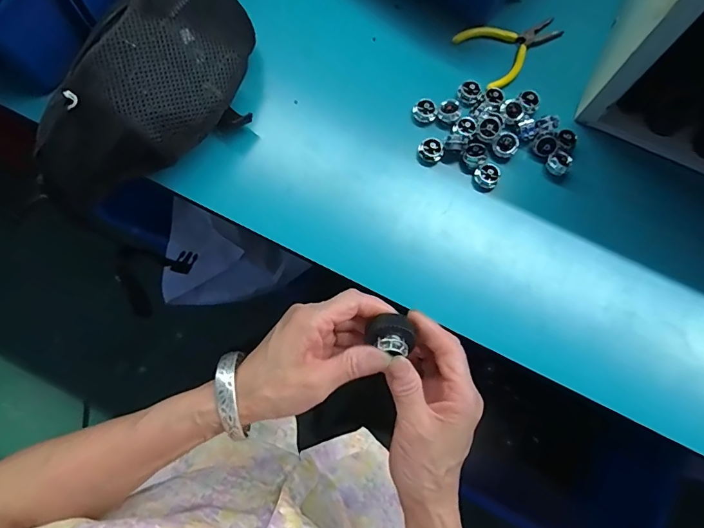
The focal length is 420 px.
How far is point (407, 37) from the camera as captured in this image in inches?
18.84

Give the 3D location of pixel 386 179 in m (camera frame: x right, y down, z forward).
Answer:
(0.036, -0.089, 0.436)

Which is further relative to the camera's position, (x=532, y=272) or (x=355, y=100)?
(x=355, y=100)

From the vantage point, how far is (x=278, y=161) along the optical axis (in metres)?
0.433

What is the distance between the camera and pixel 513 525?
996 millimetres

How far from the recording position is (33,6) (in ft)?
1.345

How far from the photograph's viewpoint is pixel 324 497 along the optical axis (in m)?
0.403

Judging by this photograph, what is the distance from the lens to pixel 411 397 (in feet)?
0.958

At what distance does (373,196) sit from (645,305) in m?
0.286

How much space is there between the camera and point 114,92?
1.146ft

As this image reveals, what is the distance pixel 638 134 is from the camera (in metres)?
0.445

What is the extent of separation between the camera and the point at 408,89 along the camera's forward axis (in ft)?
1.499

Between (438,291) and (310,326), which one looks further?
(438,291)

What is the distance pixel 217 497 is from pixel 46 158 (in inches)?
12.95

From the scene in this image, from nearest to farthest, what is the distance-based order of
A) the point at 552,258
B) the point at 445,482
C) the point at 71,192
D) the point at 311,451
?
the point at 445,482 → the point at 71,192 → the point at 552,258 → the point at 311,451

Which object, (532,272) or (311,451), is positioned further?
(311,451)

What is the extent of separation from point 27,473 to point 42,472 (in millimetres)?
10

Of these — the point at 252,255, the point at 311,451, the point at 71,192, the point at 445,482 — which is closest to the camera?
the point at 445,482

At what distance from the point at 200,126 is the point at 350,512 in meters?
0.415

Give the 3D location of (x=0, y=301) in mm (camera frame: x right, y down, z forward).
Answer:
(-909, 97, 1078)

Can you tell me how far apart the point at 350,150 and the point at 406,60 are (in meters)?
0.127

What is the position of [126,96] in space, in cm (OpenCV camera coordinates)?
(-19.1, -14.2, 35.4)

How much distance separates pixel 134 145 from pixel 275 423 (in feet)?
1.152
